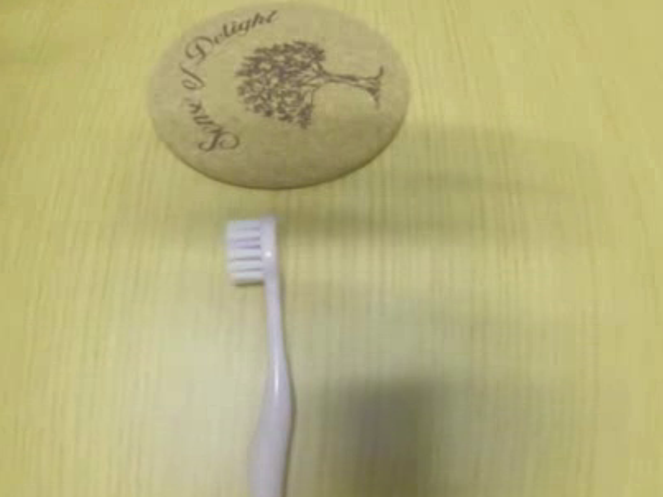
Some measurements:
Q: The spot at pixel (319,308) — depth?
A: about 156 mm
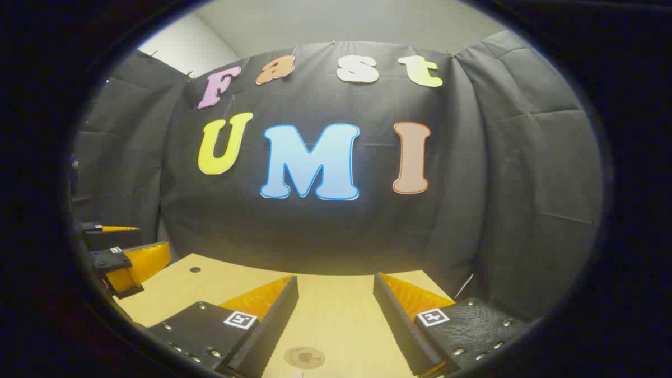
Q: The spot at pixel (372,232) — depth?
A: about 654 mm
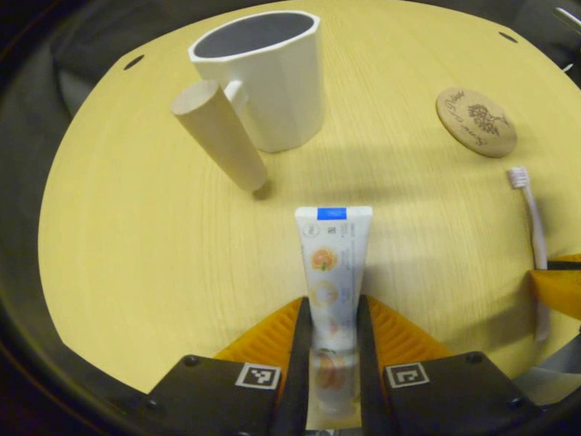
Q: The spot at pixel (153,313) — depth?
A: about 171 mm
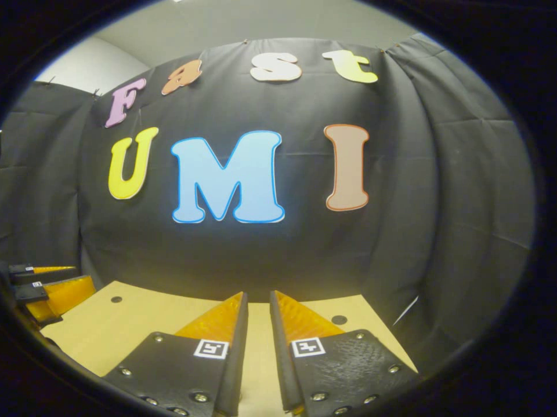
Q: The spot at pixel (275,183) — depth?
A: about 542 mm
